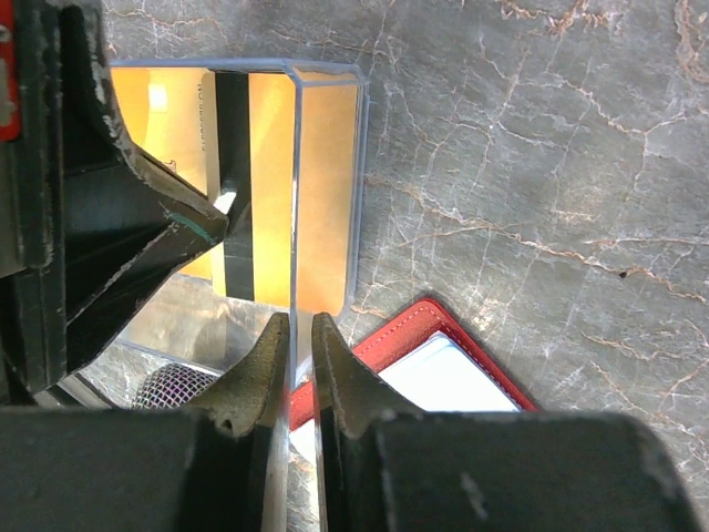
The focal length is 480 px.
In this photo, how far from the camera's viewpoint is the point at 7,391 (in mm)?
90

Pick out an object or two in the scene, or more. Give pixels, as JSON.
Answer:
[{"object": "clear plastic case", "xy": [327, 188]}]

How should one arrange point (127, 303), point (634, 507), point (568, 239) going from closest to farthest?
point (634, 507) → point (127, 303) → point (568, 239)

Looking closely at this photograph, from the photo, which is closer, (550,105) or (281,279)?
(550,105)

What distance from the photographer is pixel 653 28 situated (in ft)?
0.452

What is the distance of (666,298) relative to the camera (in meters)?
0.161

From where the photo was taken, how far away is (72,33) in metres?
0.067

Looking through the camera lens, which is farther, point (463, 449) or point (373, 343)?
point (373, 343)

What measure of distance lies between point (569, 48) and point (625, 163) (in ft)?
0.124

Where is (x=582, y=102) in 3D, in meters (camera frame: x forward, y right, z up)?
(0.149, 0.067, 0.049)

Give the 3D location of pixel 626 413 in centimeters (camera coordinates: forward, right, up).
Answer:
(17.8, 9.5, -5.2)

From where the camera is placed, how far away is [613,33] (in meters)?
0.141

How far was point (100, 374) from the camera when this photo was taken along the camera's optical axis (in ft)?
0.882

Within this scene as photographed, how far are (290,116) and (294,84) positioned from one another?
10 millimetres

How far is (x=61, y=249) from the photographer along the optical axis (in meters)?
0.087

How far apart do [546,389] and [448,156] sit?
0.094 metres

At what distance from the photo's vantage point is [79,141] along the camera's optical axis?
3.38 inches

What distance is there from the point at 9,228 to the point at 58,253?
0.053 feet
